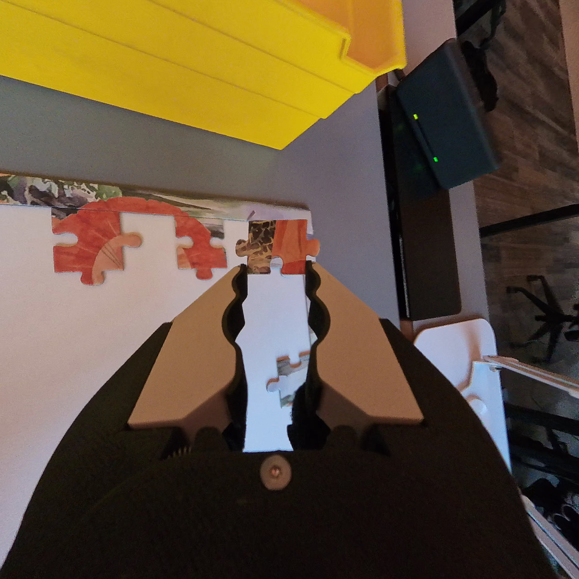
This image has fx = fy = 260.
Quick check: how far is the puzzle board at (68, 349) from pixel (269, 330)?
Options: 11.6 cm | 6.1 cm
-> 11.6 cm
Which is the more faraway one, pixel (216, 394) or the puzzle board at (68, 349)?
Options: pixel (216, 394) | the puzzle board at (68, 349)
-> the puzzle board at (68, 349)
I want the one farther from the camera, pixel (206, 211) or pixel (536, 271).
Options: pixel (206, 211) | pixel (536, 271)
-> pixel (536, 271)
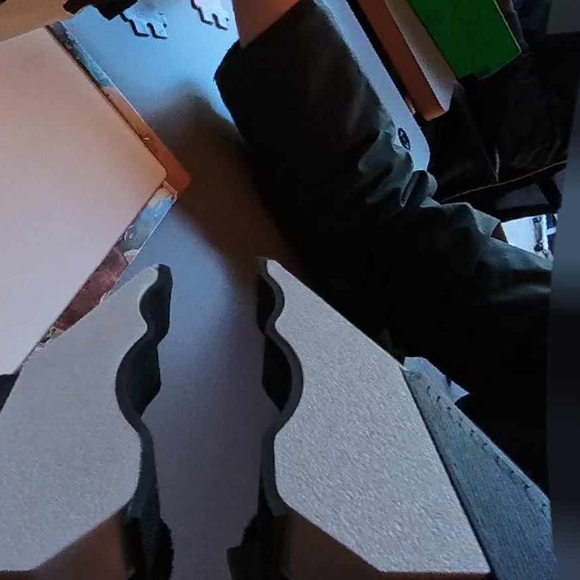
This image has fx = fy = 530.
Quick check: how far is pixel (125, 59) from the sleeve at (338, 162)?
Options: 12.0 cm | 17.9 cm | 26.7 cm
-> 17.9 cm
Which is the more faraway one, pixel (128, 456) or pixel (125, 59)?
Options: pixel (125, 59) | pixel (128, 456)
-> pixel (125, 59)
I want the one farther from the camera, the sleeve at (338, 162) or pixel (10, 460).
Options: the sleeve at (338, 162) | pixel (10, 460)
-> the sleeve at (338, 162)
